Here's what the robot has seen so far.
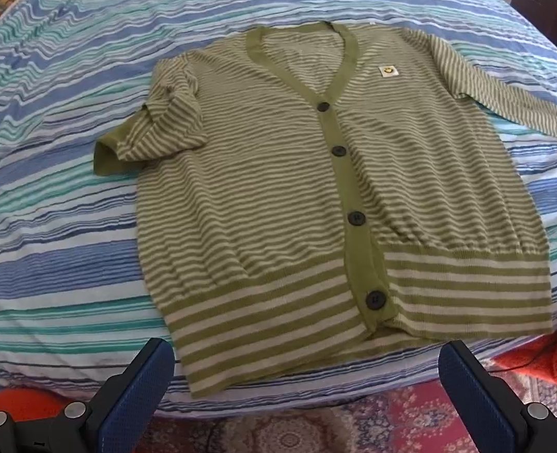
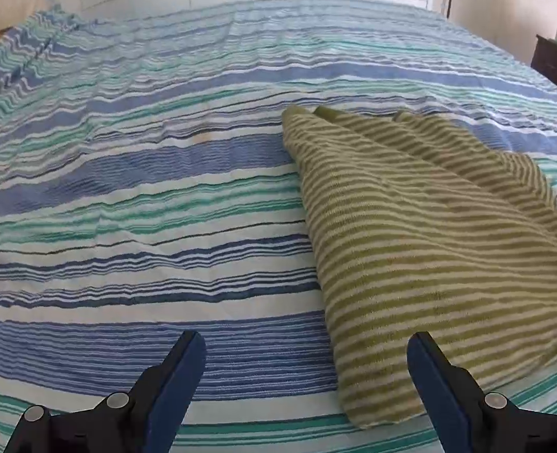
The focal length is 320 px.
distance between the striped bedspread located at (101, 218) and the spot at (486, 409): 28.8 centimeters
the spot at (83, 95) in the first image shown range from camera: 46.4 centimeters
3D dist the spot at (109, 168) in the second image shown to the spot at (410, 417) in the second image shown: 33.9 centimeters
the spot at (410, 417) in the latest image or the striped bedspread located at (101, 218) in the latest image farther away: the striped bedspread located at (101, 218) in the latest image
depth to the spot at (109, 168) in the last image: 30.1 centimeters
